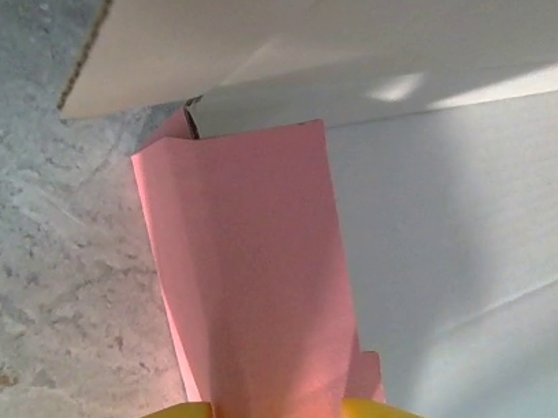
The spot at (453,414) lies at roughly 0.16 m from the camera.
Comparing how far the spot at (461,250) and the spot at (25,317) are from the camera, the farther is the spot at (461,250).
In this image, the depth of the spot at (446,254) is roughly 0.16 m.
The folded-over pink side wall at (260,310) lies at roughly 0.09 m from the camera.
